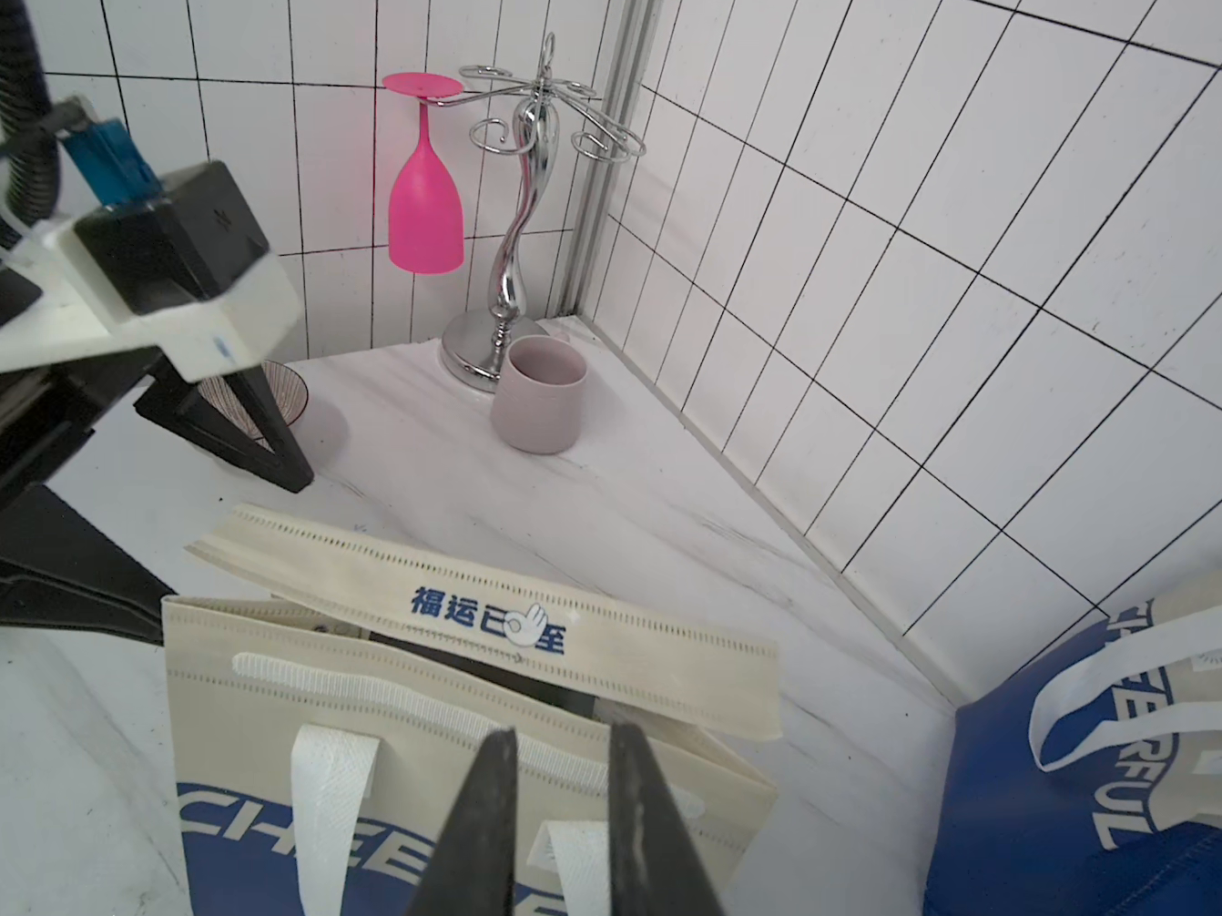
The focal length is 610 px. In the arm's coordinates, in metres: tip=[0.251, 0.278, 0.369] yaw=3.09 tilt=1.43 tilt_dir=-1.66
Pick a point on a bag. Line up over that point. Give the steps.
Bag: at (342, 697)
Going straight down, the gripper lands: below the picture
Error right in the picture ~ -0.053 m
Error up in the picture ~ 0.065 m
Picture right, in the arm's axes = (cos(yaw), sin(yaw)) = (cos(3.09), sin(3.09)) = (-0.999, 0.052)
Picture up, in the arm's axes = (-sin(yaw), cos(yaw)) = (-0.052, -0.999)
Move = error right * picture right + error up * picture up = -0.053 * (-0.999, 0.052) + 0.065 * (-0.052, -0.999) = (0.050, -0.068) m
Target = tip + move = (0.251, 0.278) + (0.050, -0.068) = (0.301, 0.210) m
Distance to move = sqrt(0.050**2 + (-0.068)**2) = 0.084 m
Lined up before moving (within 0.02 m)? 0.084 >= 0.02, so no
